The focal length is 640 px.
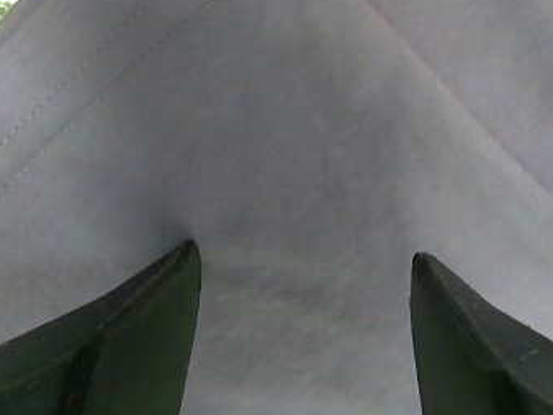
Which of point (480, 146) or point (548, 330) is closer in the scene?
point (480, 146)

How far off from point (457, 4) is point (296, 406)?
12.1cm

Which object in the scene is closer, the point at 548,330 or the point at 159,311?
the point at 159,311

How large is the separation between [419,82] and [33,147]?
8.5 cm

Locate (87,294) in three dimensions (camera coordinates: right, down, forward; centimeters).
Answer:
(-4.4, 2.1, 15.7)

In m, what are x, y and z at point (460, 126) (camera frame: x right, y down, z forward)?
(0.044, -0.019, 0.150)

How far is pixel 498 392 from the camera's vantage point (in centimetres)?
7.4

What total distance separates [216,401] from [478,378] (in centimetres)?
11.5

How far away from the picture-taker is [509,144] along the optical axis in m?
0.155

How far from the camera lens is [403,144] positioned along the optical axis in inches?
5.92

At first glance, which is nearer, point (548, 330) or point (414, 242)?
point (414, 242)

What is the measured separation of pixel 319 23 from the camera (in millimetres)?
133

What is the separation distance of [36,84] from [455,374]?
3.79 inches

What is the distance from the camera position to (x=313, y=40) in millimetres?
135

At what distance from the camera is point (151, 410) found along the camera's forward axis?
0.374 ft

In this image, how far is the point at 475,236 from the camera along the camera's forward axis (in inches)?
6.60

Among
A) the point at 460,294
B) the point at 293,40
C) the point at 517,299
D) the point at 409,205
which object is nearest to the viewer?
the point at 460,294

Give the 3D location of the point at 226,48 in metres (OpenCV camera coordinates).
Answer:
(-0.010, -0.033, 0.133)

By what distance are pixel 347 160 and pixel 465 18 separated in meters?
0.042

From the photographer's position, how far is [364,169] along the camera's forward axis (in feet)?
0.500

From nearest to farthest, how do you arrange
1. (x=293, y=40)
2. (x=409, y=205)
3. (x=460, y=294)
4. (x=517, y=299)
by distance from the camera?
(x=460, y=294) < (x=293, y=40) < (x=409, y=205) < (x=517, y=299)

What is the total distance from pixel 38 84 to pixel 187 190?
0.125ft

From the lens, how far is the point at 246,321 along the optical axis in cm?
17.0
